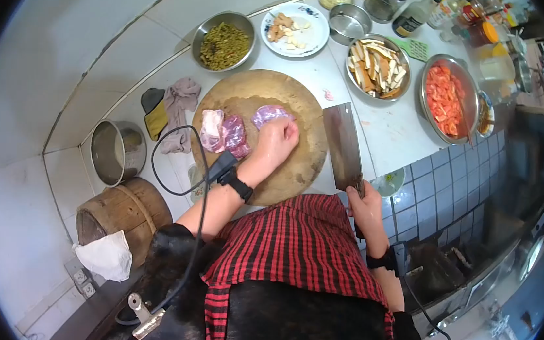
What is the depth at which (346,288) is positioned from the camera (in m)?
0.189

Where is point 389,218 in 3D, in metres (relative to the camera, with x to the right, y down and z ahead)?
(0.937, 0.391, 1.384)

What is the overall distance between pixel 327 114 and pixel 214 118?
0.279 meters

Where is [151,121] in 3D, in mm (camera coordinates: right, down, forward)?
(-403, -162, 569)

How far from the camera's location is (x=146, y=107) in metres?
0.576

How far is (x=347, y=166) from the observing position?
0.419m

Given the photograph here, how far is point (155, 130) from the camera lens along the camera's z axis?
58.8 centimetres

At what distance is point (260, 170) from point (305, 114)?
20.2cm

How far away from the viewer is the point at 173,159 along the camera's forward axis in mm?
628

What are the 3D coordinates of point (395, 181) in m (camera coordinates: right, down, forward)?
(0.737, 0.068, 1.035)

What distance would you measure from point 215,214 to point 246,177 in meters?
0.089

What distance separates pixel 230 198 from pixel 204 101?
31.0cm

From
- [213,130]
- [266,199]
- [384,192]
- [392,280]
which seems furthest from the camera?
[384,192]

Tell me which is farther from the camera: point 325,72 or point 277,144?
point 325,72

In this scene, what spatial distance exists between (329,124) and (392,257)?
0.324m

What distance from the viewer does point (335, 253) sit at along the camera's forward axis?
0.269m

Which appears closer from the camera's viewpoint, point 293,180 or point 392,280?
point 392,280

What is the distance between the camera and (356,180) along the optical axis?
39.8 cm

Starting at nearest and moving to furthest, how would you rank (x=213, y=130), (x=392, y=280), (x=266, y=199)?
(x=392, y=280), (x=213, y=130), (x=266, y=199)

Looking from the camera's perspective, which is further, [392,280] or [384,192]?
[384,192]

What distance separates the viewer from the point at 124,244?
40.9cm

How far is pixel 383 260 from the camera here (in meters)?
0.325

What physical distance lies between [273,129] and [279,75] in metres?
0.182
